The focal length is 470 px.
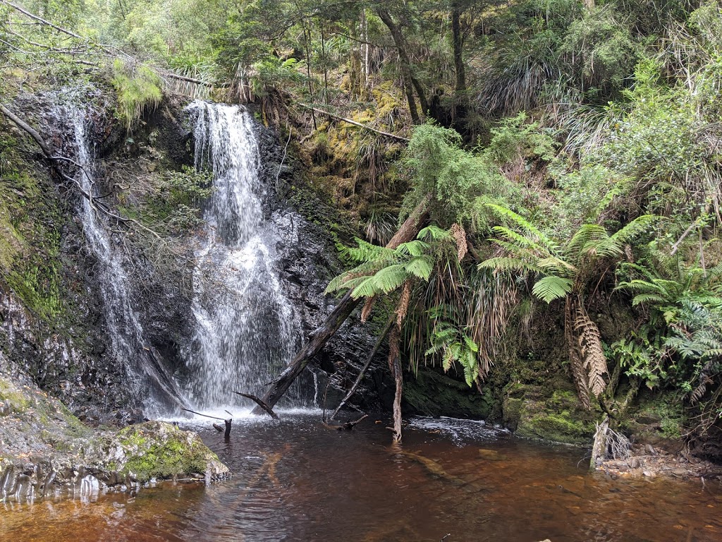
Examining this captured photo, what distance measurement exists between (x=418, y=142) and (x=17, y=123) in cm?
527

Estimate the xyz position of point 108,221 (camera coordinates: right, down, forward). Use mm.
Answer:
(-3691, -715, 6902)

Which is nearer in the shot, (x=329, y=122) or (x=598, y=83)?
(x=598, y=83)

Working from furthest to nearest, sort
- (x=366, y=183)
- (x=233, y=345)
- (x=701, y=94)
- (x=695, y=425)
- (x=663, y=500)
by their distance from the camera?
1. (x=366, y=183)
2. (x=233, y=345)
3. (x=701, y=94)
4. (x=695, y=425)
5. (x=663, y=500)

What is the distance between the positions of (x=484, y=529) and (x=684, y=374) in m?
3.19

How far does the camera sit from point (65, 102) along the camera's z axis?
24.3 feet

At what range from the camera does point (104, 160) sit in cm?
803

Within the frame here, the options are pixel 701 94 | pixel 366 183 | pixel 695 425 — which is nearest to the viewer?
pixel 695 425

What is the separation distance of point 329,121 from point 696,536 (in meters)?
9.13

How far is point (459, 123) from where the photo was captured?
9688 millimetres

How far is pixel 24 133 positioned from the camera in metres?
6.72

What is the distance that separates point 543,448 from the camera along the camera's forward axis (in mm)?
5934

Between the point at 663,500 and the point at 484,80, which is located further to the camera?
the point at 484,80

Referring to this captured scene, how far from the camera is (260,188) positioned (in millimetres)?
9578

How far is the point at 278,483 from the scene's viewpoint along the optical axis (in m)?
4.73

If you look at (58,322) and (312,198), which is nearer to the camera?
(58,322)

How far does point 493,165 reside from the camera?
24.4ft

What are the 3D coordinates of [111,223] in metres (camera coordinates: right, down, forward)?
(-3.82, -0.73, 7.23)

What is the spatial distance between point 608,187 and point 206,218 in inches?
272

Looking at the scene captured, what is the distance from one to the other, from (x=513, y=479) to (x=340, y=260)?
511 cm

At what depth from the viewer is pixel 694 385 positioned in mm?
5207

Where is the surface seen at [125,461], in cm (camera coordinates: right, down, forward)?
(-214, 173, 431)

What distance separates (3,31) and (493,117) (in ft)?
25.7
